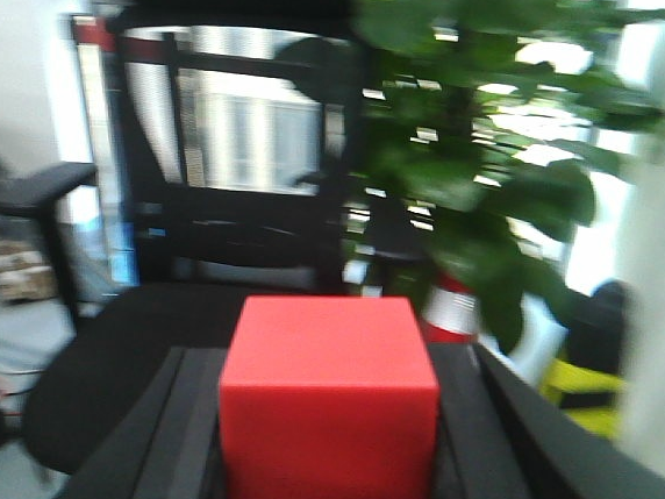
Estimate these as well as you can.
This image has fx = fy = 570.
1. I want the one farther from the camera, the surface at (365, 336) or the surface at (312, 191).
the surface at (312, 191)
2. How far from the camera would you say the surface at (553, 406) is, in cm? Round it.
9cm
3. Tell me the distance from the viewpoint to the surface at (284, 168). Answer in cm. Round it.
113cm
4. Estimate how far from the lens the surface at (147, 65) is. Answer in cm. Round it.
114cm
